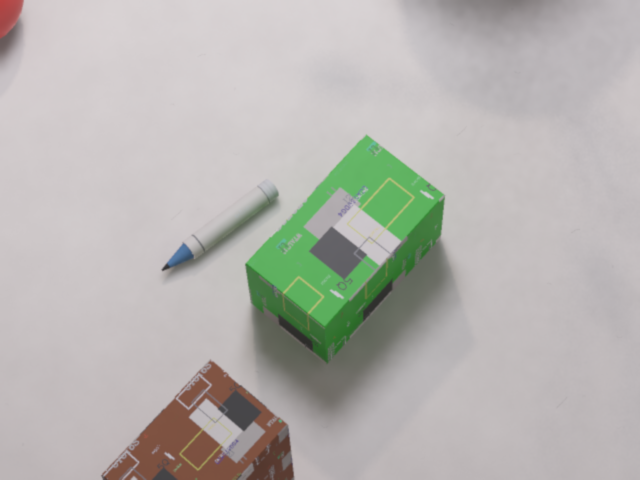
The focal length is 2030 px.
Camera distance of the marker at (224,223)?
1.41 meters
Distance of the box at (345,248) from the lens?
1.33 meters
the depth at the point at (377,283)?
1.35 meters
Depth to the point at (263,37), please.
1.48 meters
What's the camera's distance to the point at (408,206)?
1.34 meters
